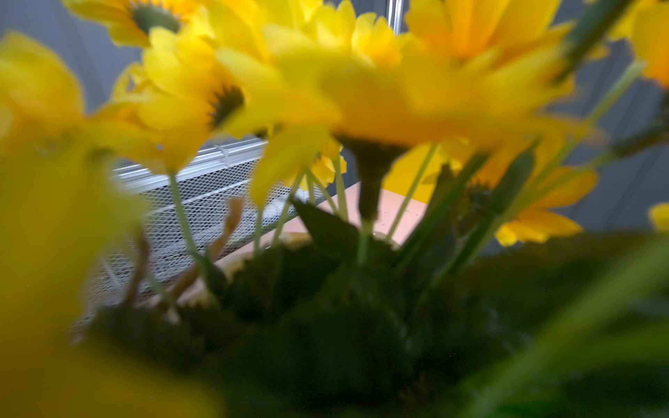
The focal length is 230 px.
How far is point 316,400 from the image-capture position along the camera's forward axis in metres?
0.06
